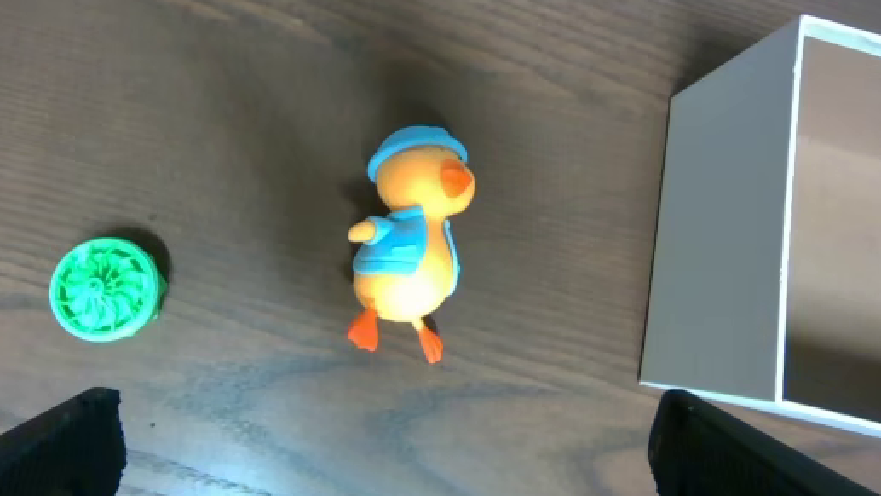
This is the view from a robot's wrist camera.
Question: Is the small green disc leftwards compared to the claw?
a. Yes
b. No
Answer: a

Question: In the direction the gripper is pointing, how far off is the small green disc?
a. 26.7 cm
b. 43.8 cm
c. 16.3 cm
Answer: c

